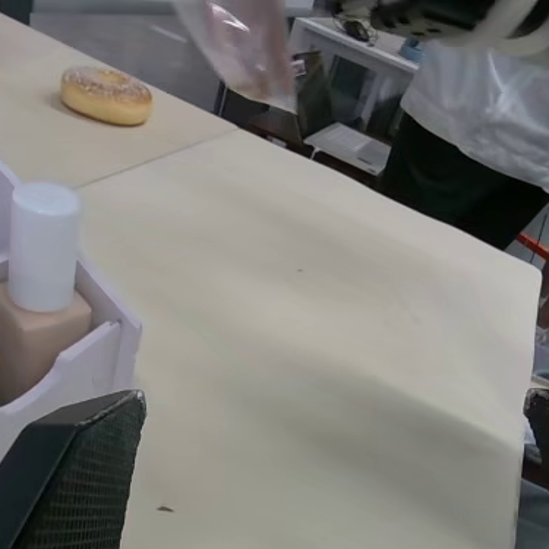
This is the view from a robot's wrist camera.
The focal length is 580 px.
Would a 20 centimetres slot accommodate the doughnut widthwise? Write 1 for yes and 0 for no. 1
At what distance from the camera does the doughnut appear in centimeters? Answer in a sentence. In this image, the depth of the doughnut is roughly 56.4 centimetres.
